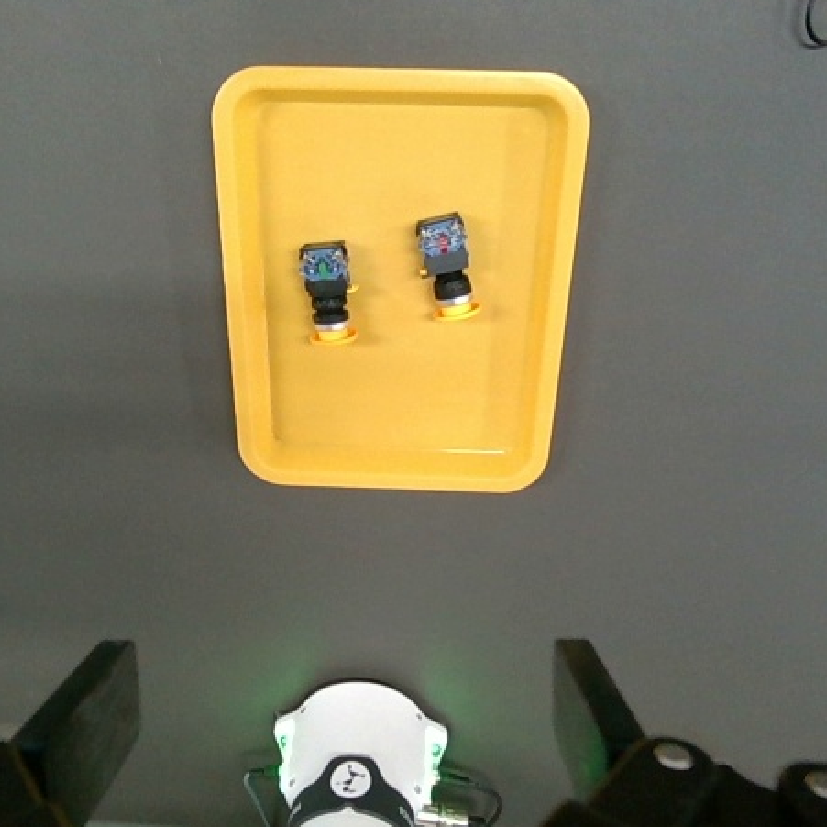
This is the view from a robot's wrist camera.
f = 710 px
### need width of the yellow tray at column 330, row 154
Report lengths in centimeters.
26.5 cm

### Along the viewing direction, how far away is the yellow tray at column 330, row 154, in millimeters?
534 mm

